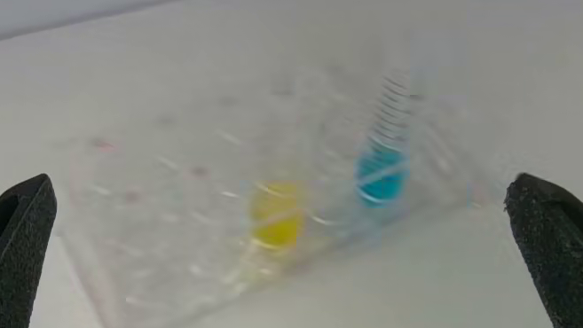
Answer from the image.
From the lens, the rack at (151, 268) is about 31.4cm away.
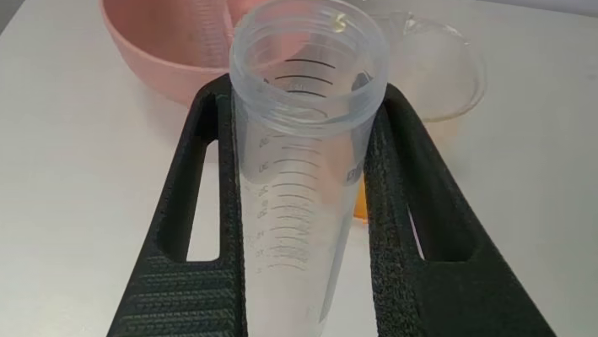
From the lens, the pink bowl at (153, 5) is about 38.7cm away.
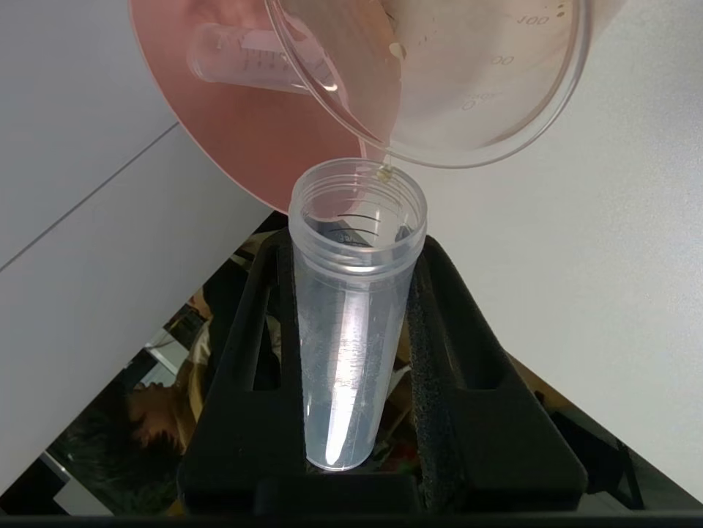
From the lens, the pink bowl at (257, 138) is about 29.3cm away.
